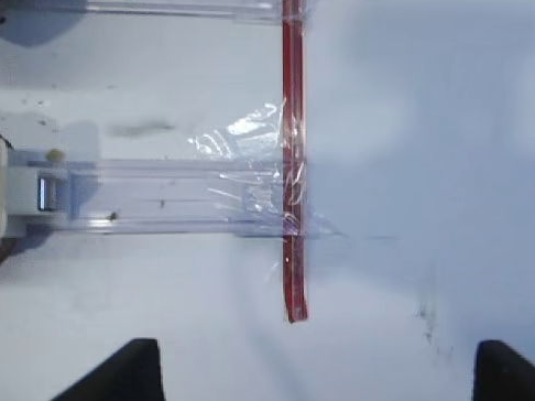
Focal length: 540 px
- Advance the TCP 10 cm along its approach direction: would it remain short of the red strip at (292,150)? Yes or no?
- yes
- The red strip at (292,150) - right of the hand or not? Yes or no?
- no
